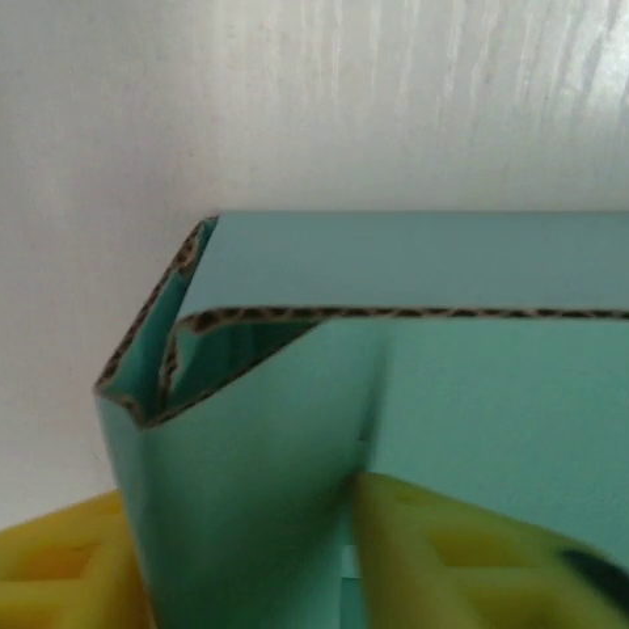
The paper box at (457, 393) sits 0.043 m from the gripper's fingertips.
